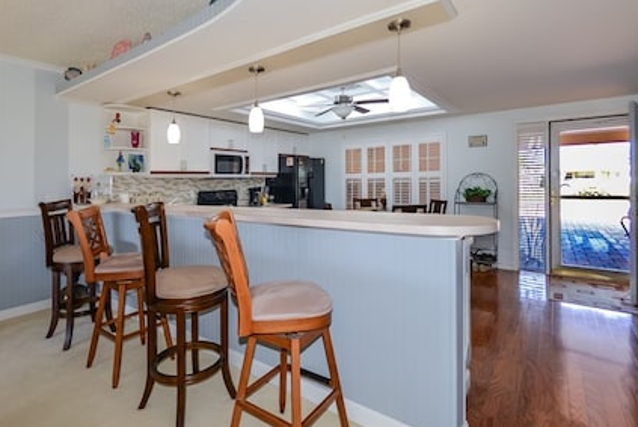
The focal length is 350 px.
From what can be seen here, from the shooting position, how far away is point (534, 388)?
7.01 feet

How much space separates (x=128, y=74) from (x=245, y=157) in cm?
273

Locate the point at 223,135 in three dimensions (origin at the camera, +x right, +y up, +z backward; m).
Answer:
(-1.42, 1.17, -5.16)

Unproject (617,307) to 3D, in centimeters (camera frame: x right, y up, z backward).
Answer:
(292, -91, -353)

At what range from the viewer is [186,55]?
2.44m

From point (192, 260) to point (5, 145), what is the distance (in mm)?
2211

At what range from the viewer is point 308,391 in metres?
1.96

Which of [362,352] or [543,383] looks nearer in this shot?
[362,352]

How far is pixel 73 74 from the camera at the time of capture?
3.21 meters

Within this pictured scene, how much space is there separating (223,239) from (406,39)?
204 centimetres

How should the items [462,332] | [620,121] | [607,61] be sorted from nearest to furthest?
1. [462,332]
2. [607,61]
3. [620,121]

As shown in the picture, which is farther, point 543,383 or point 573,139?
point 573,139

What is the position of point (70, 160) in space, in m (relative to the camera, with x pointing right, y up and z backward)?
(-2.58, 0.55, -3.54)

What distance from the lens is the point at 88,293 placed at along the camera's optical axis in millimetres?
2838

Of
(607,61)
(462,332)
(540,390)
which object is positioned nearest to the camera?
(462,332)

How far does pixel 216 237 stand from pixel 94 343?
1635 mm

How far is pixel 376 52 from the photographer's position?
2.66m

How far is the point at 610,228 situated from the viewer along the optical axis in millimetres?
6595

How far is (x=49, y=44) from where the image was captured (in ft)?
9.42

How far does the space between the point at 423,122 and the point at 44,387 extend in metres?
5.52

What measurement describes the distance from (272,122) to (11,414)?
14.9ft

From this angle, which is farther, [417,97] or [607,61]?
[417,97]

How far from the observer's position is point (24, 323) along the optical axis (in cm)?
306
